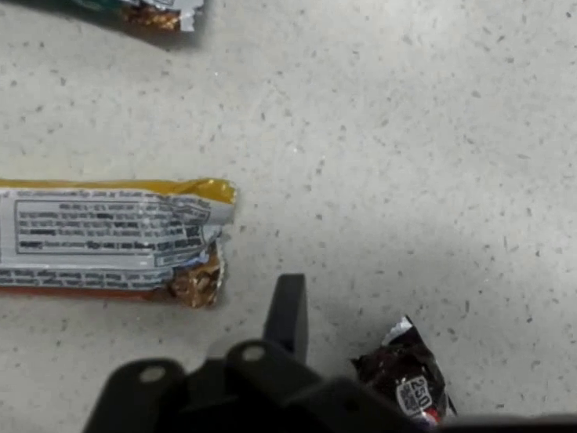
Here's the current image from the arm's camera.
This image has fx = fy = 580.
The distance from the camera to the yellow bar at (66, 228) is 20.4 cm.
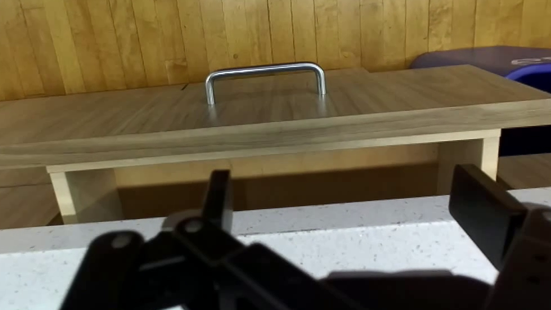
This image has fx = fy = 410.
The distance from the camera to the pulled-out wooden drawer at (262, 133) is 30.9 cm.
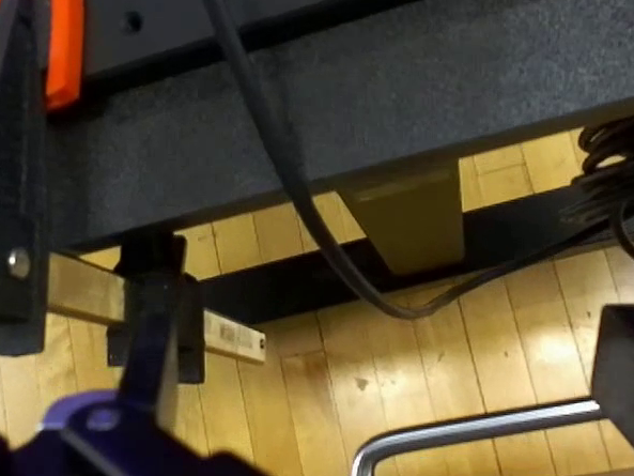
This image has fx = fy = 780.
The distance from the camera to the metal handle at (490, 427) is 25.0 cm.
